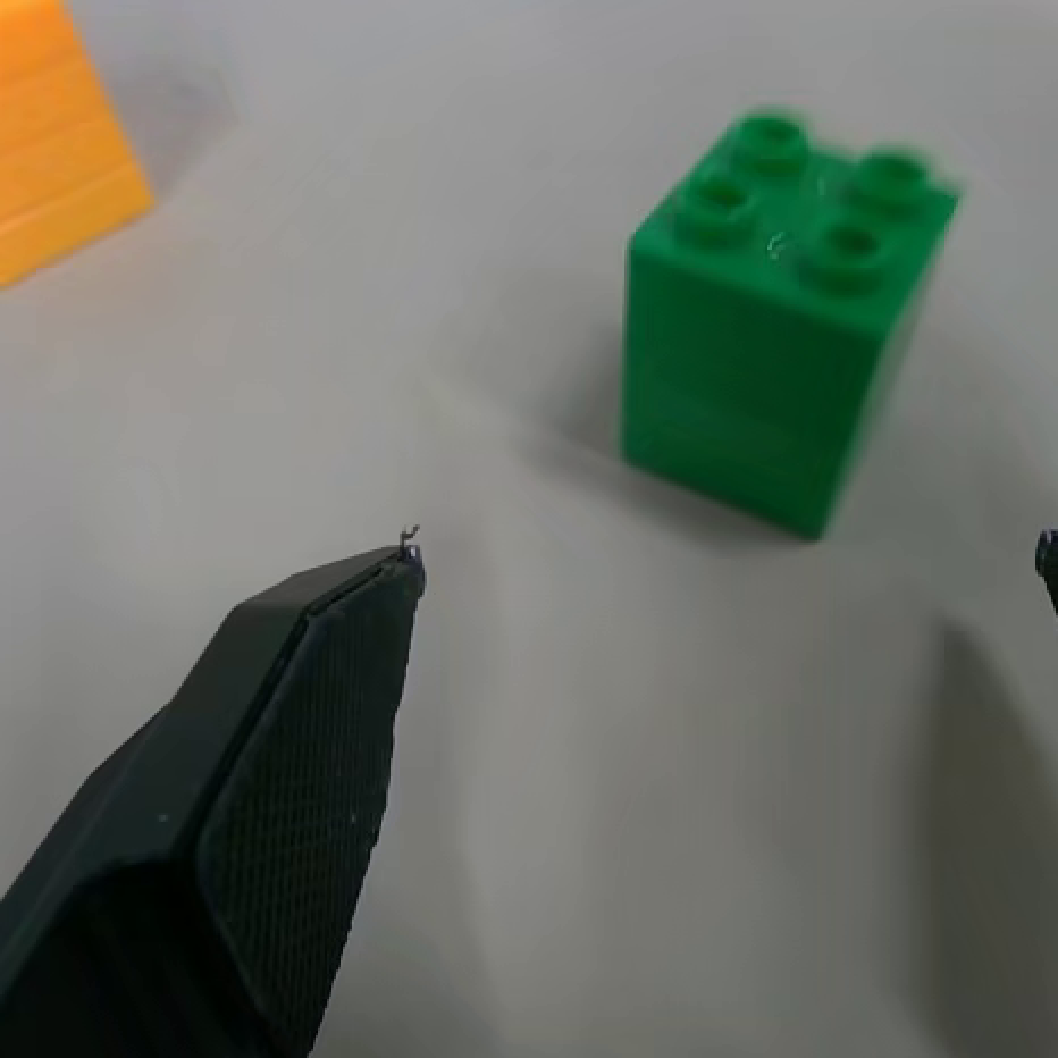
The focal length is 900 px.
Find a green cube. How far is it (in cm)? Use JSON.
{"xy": [777, 271], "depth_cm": 9.8}
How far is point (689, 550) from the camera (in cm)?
12.0
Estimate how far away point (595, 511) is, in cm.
12.3
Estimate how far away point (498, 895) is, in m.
0.091
